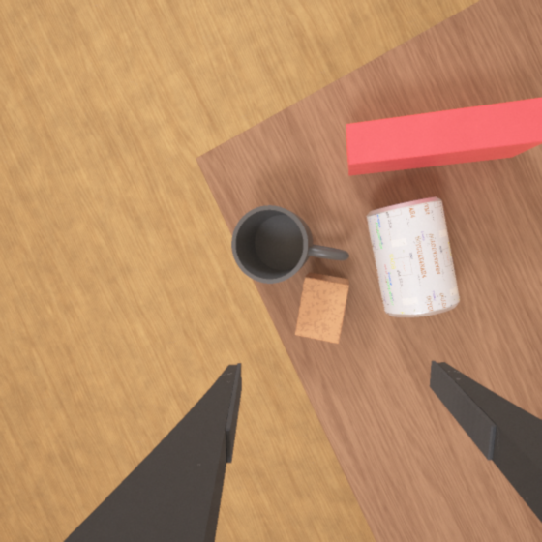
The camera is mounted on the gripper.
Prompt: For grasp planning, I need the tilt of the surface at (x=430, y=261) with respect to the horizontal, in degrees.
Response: 17

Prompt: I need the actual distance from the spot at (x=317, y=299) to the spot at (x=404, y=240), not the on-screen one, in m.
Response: 0.11

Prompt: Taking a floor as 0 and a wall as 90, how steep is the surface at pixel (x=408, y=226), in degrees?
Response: 4

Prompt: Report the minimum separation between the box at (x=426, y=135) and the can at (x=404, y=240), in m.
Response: 0.04

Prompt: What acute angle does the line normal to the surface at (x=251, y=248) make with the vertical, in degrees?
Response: 87

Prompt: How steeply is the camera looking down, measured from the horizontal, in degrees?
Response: 78

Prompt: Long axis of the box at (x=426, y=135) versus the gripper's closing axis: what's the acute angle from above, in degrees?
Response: 4

